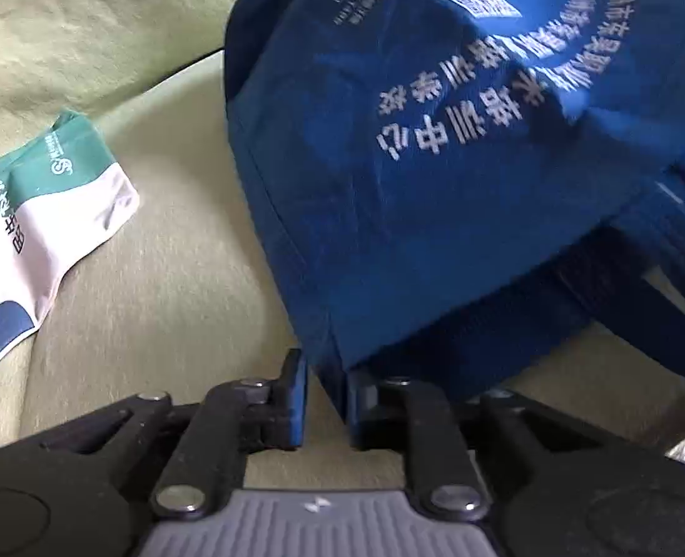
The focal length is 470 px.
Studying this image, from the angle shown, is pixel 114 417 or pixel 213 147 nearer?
pixel 114 417

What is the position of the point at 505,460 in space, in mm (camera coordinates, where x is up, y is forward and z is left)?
(-33, 76, -29)

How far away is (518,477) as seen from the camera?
69 millimetres

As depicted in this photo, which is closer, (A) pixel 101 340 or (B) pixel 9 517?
(B) pixel 9 517

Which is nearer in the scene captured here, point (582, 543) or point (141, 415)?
point (582, 543)

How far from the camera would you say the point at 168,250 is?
0.936 ft

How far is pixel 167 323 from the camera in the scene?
9.66 inches

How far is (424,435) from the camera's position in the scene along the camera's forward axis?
0.080m

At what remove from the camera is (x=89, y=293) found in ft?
0.971

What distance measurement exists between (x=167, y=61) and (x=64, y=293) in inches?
14.38

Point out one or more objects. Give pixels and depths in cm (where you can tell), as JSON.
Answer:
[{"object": "blue shopping bag", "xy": [445, 158]}, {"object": "pale green cushioned seat", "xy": [170, 283], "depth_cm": 26.4}]

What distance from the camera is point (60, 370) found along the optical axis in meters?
0.263

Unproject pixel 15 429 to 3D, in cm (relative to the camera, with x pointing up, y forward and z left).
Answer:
(-10.8, 25.6, 22.6)

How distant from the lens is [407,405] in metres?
0.094

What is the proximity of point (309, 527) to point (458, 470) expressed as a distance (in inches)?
1.00

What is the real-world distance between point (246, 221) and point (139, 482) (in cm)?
21.6

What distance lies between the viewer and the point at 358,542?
0.177 ft

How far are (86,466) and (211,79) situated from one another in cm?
46.2
